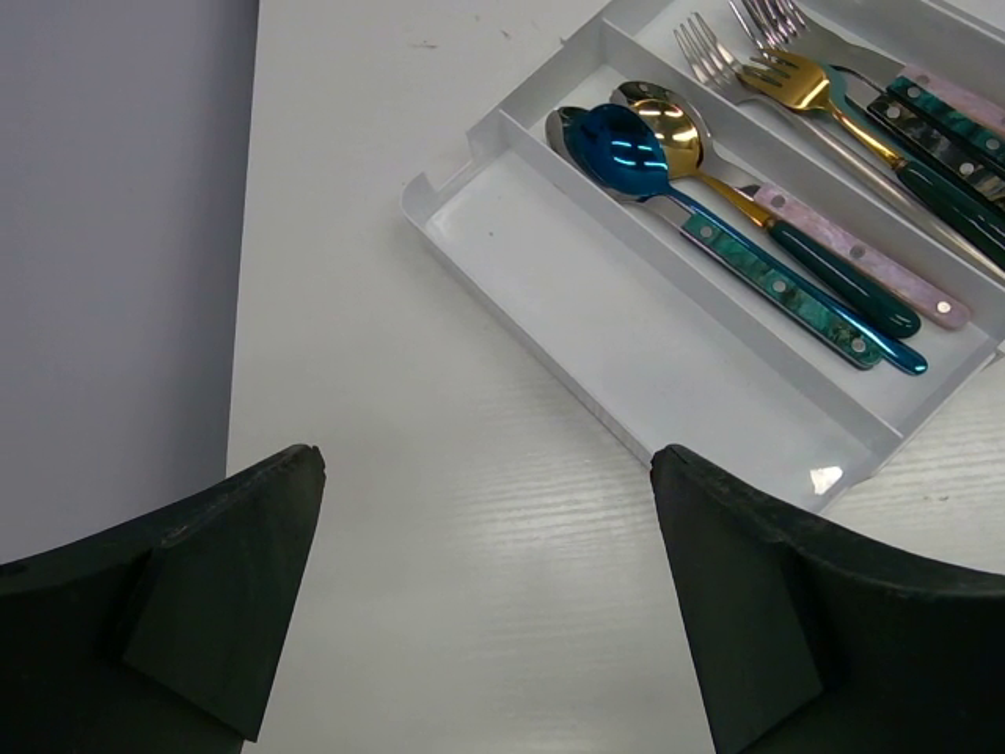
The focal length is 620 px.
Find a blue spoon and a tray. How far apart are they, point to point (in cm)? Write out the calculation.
Blue spoon: pixel (613, 145), depth ≈ 31.5 cm
Tray: pixel (657, 338), depth ≈ 31.4 cm
Offset in the image plane ≈ 10.2 cm
Depth offset = 31.5 - 31.4 = 0.1 cm
Distance = sqrt(offset in the image plane^2 + depth offset^2) = sqrt(10.2^2 + 0.1^2) = 10.2 cm
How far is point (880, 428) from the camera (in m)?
0.26
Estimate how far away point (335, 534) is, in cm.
31.9
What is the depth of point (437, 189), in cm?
35.1
